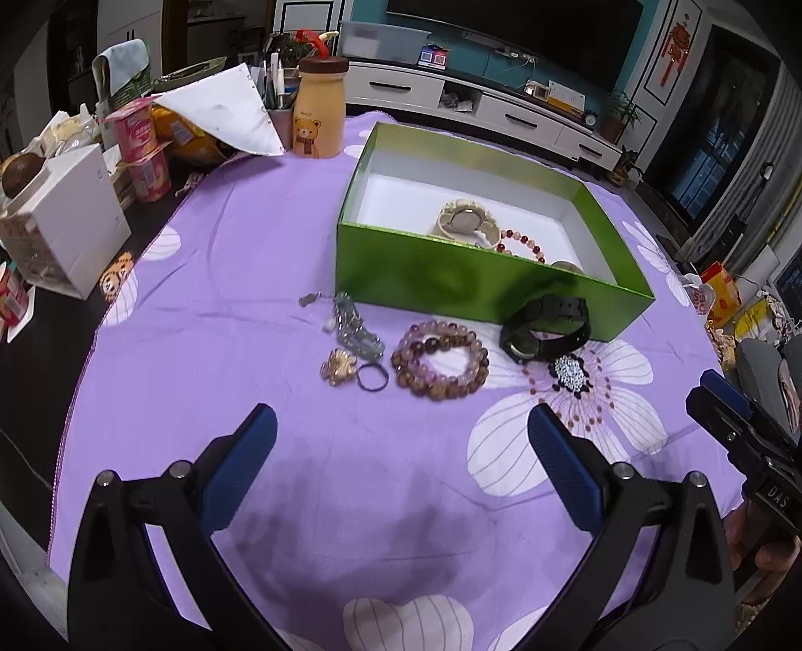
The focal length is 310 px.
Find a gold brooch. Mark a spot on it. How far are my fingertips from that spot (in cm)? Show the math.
Where the fingertips would meet: pixel (400, 397), depth ~ 13.1 cm
Gold brooch: pixel (338, 369), depth ~ 18.9 cm
Forward = object depth - fingertip depth = 18.9 - 13.1 = 5.8 cm
Right of the fingertips ~ -3.9 cm
Down from the fingertips ~ -0.2 cm
Straight-line distance = sqrt(forward**2 + right**2 + down**2) = sqrt(5.8**2 + (-3.9)**2 + (-0.2)**2) = 7.0 cm
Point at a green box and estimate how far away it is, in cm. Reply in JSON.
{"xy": [391, 267], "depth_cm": 20.4}
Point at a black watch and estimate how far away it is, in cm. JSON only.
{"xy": [547, 310], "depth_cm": 20.0}
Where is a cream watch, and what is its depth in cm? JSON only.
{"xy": [460, 218], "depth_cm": 29.0}
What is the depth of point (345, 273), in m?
0.210
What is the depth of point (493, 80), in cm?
157.4
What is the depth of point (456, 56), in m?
1.451
